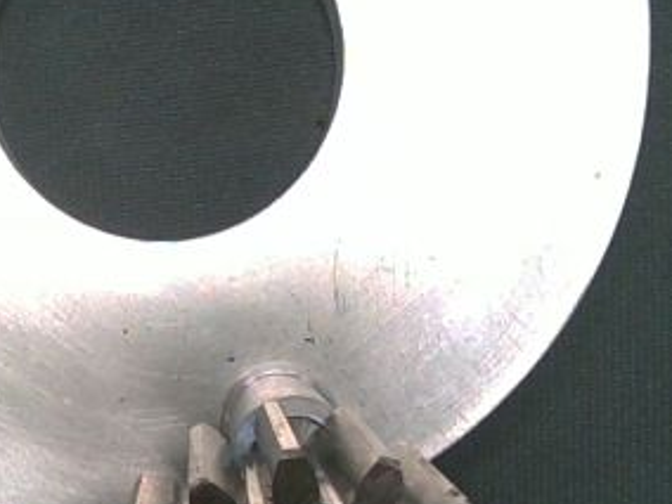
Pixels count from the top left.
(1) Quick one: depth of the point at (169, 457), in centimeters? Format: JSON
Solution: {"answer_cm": 12.5}
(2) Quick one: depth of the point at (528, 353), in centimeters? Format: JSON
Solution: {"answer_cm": 13.2}
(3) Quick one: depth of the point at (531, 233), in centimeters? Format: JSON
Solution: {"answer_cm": 13.3}
